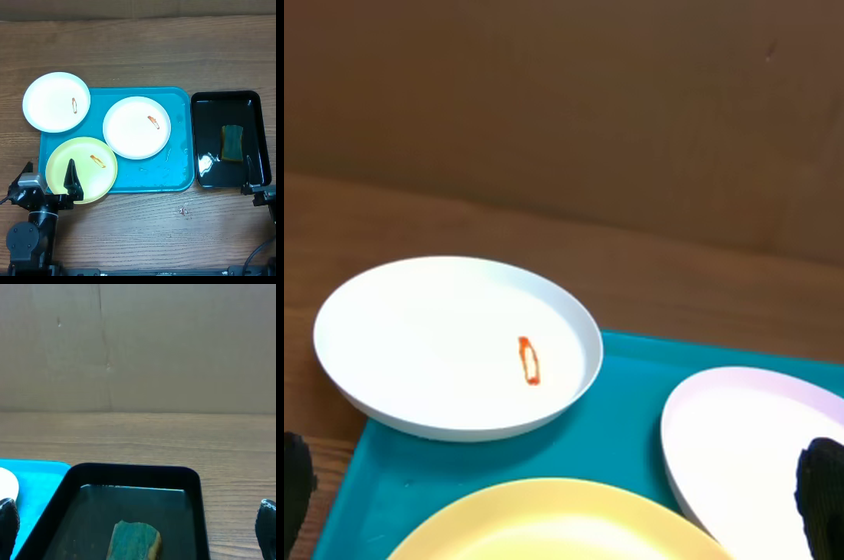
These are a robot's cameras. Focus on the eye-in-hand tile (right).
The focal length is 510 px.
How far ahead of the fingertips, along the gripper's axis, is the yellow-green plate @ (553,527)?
101 millimeters.
